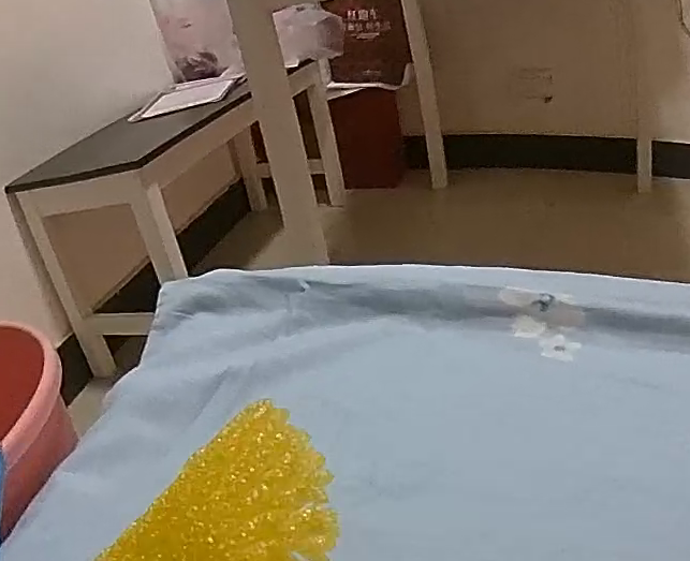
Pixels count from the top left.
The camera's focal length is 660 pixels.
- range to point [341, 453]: 0.292 m
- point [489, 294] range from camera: 0.367 m
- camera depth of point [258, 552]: 0.106 m
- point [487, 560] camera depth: 0.227 m
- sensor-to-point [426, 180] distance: 1.960 m
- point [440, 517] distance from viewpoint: 0.250 m
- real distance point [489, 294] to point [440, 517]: 0.152 m
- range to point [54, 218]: 1.168 m
